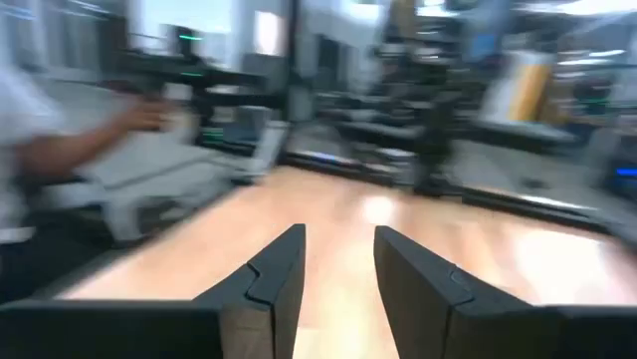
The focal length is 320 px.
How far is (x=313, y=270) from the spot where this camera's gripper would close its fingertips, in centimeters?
32.3

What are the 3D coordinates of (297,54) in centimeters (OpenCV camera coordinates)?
(-4.6, -30.0, 75.9)

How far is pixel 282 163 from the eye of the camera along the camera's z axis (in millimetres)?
832

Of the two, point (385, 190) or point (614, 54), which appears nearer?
point (385, 190)

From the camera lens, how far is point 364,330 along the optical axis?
1.086 feet

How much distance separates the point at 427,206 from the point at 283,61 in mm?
468

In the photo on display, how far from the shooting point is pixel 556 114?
104.5 centimetres

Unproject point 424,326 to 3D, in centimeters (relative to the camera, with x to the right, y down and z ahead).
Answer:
(2.4, 3.2, 7.0)

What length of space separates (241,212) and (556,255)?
54.0cm

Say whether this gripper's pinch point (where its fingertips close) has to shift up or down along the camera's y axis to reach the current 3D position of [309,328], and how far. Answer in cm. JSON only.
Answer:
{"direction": "down", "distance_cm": 12.9}

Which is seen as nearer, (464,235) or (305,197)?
(464,235)

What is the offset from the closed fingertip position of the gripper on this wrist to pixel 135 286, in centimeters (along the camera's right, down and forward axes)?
(-20.6, 9.5, 23.8)

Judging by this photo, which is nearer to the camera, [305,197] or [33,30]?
[305,197]

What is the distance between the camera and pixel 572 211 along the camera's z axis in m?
0.717

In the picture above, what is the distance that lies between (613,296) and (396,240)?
21.70 inches

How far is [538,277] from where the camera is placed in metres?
0.469

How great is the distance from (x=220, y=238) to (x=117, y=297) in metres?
0.154

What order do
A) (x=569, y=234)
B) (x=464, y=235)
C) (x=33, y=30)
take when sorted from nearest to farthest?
(x=464, y=235)
(x=569, y=234)
(x=33, y=30)

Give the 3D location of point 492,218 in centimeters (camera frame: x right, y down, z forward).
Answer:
(36.5, 7.7, 66.6)

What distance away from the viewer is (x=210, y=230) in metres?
0.479

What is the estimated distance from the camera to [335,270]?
0.423m

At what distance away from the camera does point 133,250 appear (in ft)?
1.330

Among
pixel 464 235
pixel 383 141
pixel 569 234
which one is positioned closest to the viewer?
pixel 464 235

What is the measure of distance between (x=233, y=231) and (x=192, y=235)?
5.8 cm

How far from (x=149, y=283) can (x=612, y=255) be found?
2.457 feet

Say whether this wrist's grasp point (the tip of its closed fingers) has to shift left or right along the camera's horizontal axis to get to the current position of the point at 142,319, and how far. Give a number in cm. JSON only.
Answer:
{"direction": "left", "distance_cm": 2.9}

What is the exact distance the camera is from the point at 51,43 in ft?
8.245
